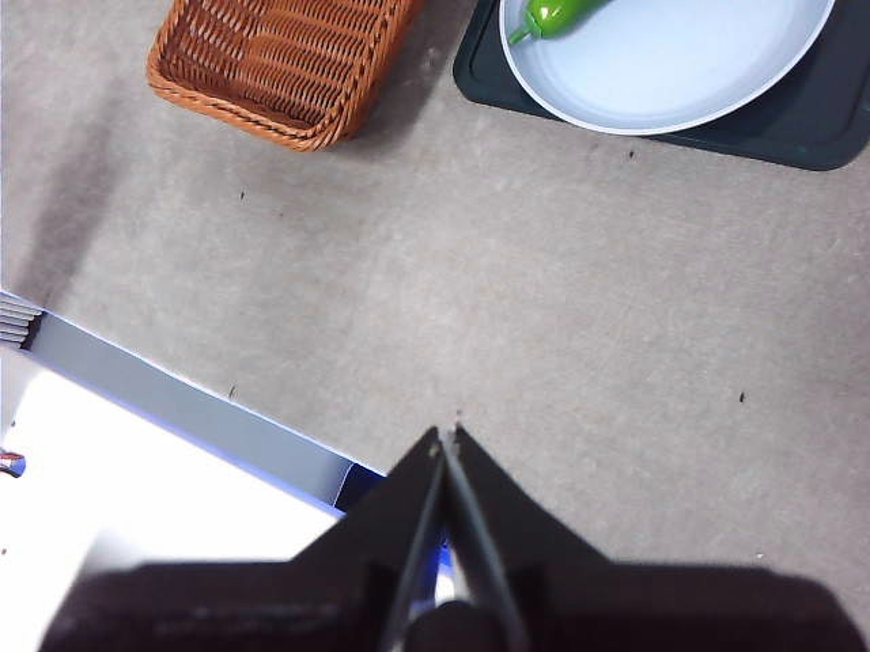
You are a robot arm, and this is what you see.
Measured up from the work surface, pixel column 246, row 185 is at zero inches.
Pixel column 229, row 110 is two inches above the work surface.
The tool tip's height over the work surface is ten inches.
